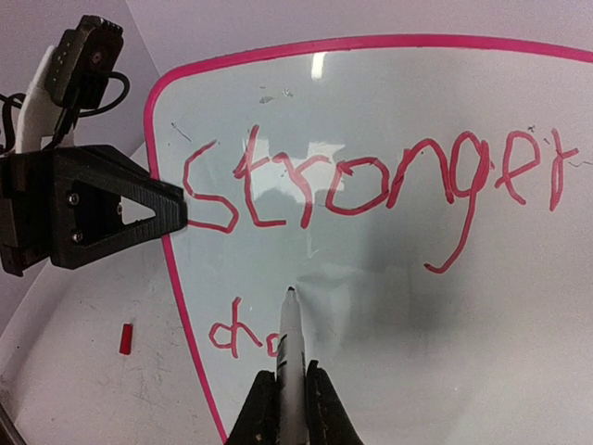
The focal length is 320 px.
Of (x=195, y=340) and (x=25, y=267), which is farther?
(x=195, y=340)

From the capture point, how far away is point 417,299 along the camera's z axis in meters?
0.147

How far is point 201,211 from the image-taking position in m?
0.159

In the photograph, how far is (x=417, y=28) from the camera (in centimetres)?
39.5

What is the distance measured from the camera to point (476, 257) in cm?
13.4

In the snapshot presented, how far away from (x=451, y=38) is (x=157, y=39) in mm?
703

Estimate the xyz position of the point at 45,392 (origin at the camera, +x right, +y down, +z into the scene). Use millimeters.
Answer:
(-355, 246, 324)

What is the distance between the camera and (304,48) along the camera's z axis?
4.94 inches

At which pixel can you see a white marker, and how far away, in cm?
[289, 352], 10.8 cm

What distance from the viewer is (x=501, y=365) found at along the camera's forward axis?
0.145 metres

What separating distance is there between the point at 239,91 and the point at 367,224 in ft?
0.279

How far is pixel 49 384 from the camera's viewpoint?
1.090 ft

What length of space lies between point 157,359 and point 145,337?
0.037 metres

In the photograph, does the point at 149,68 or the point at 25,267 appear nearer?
the point at 25,267

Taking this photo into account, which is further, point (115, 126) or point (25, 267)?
point (115, 126)

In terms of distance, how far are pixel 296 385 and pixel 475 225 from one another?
0.344 feet

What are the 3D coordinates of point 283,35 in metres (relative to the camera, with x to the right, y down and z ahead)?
(-0.012, -0.331, 0.499)

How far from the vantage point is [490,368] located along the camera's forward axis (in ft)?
0.482
